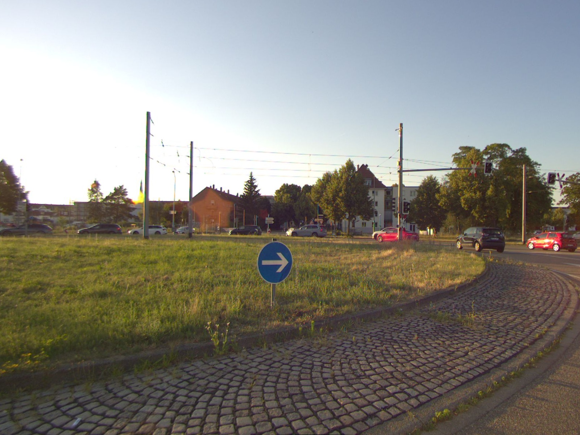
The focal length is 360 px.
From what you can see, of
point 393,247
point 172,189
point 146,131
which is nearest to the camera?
point 393,247

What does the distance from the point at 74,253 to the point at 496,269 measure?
13064 millimetres

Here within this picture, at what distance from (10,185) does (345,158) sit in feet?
180

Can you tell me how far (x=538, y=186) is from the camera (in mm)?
53168

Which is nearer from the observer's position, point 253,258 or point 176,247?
point 253,258

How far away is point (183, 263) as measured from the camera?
909 centimetres

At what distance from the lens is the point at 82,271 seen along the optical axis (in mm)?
7983

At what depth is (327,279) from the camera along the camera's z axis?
24.4 ft

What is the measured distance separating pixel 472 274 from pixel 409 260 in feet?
10.5

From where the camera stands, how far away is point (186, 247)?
1376 cm

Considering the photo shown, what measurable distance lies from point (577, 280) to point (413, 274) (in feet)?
15.9

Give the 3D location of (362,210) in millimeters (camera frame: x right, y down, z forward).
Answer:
(11454, -1105, 55682)

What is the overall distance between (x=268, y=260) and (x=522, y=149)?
55.6 m

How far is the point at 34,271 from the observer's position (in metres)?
7.99

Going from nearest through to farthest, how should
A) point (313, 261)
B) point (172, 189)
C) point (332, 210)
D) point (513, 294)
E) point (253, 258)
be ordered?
point (253, 258) → point (513, 294) → point (313, 261) → point (332, 210) → point (172, 189)

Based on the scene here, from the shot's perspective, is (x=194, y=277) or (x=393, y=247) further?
(x=393, y=247)

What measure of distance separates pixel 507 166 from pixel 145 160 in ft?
146

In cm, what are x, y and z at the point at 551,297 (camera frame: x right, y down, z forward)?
(517, 152, 669)

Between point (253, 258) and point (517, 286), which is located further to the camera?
point (517, 286)

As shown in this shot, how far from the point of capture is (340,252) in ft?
47.0

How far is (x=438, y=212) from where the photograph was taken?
2279 inches

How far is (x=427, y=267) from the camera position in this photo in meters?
9.70

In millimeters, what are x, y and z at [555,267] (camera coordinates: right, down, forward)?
(9663, 1751, 12287)
